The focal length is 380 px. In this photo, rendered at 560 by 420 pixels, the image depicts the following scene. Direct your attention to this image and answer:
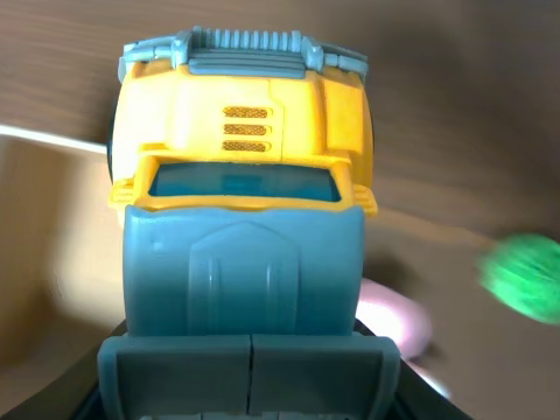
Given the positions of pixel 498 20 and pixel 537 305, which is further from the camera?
pixel 498 20

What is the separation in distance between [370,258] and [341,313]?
0.234 metres

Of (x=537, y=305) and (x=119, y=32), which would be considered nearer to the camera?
(x=537, y=305)

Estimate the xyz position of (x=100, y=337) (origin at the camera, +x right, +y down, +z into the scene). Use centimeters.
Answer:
(-15.1, 10.8, 30.4)

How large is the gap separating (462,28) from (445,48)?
1.9 centimetres

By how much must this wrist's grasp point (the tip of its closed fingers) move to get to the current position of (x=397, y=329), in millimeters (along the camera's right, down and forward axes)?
(85, 43, 160)

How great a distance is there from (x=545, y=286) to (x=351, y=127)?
249 mm

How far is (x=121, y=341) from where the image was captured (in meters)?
0.063

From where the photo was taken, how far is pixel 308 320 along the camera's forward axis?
2.74 inches

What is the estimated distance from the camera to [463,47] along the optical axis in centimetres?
30.0

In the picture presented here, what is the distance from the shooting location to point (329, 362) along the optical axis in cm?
6.5

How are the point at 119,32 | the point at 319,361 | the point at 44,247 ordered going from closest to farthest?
the point at 319,361
the point at 44,247
the point at 119,32

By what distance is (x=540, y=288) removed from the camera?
0.263m

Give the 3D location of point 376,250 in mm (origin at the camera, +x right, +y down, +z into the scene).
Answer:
(72, 30, 297)

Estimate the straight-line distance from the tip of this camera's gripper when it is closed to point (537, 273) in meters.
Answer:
0.245

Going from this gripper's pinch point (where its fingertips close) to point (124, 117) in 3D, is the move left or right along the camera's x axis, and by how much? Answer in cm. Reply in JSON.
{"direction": "left", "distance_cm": 2.2}

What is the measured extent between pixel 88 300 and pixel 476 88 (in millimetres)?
353

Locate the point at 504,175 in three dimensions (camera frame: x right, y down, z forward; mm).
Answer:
(163, -25, 294)

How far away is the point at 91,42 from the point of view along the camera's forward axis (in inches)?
12.46

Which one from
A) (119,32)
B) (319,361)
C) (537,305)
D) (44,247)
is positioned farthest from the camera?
(119,32)

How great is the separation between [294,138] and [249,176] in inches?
0.49

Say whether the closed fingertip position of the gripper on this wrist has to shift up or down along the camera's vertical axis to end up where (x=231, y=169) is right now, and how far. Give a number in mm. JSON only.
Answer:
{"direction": "up", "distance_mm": 42}

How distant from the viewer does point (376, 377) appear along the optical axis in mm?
68

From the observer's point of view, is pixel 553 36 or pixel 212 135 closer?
pixel 212 135

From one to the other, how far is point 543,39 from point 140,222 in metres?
0.343

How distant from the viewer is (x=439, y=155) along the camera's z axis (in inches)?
11.71

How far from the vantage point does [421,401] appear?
6.3 centimetres
